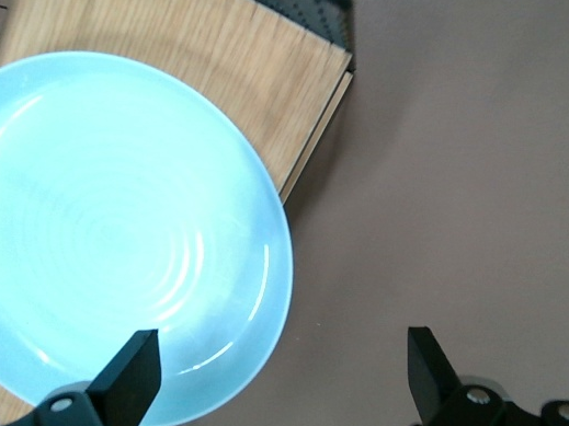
What lateral offset do the fingertips have to make up to be aligned with the plate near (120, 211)?
A) right 8.1 cm
B) left 8.1 cm
B
how far do the fingers have to go forward to get to the plate
A) 8.4 cm
B) 4.6 cm
C) 2.5 cm
B
